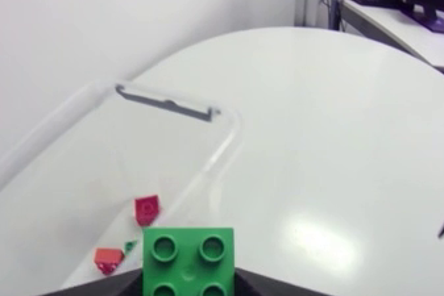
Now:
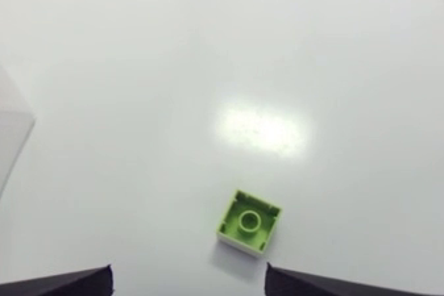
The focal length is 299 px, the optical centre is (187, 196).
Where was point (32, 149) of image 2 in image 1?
hidden
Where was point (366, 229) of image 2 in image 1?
out of view
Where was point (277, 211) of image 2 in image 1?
out of view
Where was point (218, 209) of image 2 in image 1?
out of view
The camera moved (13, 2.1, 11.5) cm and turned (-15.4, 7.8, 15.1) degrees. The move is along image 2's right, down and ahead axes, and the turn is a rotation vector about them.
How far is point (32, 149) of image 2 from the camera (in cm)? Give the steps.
In image 1: hidden, so can't triangulate
Depth ≈ 24.5 cm
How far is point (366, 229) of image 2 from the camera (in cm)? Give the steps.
In image 1: out of view, so can't triangulate
Depth ≈ 18.7 cm
